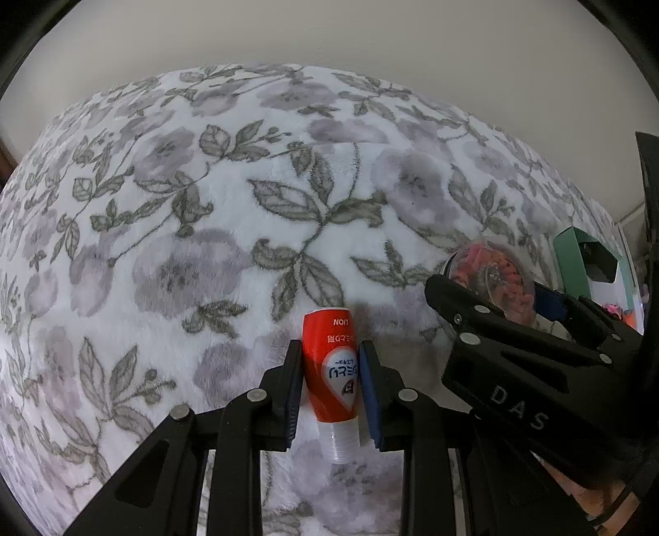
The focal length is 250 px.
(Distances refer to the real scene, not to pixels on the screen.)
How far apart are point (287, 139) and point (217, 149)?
55 millimetres

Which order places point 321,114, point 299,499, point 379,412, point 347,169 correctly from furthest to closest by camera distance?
point 321,114
point 347,169
point 299,499
point 379,412

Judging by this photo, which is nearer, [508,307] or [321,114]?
[508,307]

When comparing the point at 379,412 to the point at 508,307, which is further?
the point at 508,307

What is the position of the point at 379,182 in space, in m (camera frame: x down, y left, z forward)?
(-0.070, -0.036, 0.165)

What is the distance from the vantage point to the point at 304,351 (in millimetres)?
109

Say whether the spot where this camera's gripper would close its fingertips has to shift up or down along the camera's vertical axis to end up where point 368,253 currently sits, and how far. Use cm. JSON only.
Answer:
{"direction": "up", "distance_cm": 5.2}

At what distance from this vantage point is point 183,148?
159 millimetres

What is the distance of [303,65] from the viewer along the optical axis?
22.3 centimetres

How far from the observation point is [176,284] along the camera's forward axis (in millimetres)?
125

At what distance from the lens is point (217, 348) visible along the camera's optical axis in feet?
0.39

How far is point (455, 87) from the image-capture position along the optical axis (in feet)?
0.72

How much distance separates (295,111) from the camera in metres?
0.19

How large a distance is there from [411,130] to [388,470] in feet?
0.86

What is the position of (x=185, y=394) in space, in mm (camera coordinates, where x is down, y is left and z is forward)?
(57, 74, 107)

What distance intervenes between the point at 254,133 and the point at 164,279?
0.13 m

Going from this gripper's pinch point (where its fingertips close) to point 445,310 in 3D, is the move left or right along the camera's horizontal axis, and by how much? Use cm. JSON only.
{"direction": "right", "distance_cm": 5.5}

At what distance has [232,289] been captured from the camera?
0.424ft

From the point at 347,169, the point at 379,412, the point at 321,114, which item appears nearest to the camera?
the point at 379,412

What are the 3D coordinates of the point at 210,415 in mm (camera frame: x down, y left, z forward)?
(44, 39, 69)

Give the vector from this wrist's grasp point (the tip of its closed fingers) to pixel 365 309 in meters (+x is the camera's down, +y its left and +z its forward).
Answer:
(-0.021, -0.020, 0.004)

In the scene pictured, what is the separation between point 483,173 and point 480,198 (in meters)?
0.04

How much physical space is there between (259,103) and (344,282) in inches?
7.43

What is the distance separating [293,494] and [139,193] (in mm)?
220

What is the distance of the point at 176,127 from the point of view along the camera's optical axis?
0.552 feet

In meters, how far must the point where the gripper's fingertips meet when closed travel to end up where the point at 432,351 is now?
0.06

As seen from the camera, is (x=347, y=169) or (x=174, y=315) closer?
(x=174, y=315)
